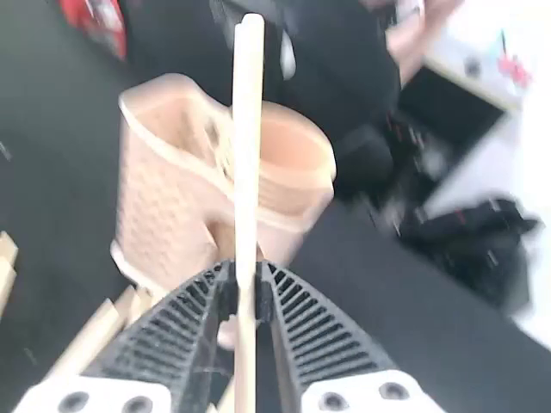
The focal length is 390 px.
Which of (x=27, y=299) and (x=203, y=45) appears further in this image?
(x=203, y=45)

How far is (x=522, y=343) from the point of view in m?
0.446

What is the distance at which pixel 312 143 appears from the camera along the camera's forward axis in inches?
10.61

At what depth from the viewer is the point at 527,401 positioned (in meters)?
0.396

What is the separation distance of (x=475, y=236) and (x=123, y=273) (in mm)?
949

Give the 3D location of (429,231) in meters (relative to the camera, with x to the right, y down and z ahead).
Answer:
(0.425, 0.081, 1.054)

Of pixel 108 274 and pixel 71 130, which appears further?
pixel 71 130

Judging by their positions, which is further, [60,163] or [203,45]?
[203,45]

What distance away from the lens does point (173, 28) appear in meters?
0.578

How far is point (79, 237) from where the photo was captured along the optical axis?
1.118 ft

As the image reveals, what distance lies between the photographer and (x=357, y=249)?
0.450 metres

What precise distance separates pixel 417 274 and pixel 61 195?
0.387 metres

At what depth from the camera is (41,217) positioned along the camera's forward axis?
34.1 cm

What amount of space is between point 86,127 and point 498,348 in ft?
1.669

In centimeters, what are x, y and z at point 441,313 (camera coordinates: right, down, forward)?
(18.7, 12.4, 43.1)

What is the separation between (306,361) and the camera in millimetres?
88

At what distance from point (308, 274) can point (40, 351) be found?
0.783 ft
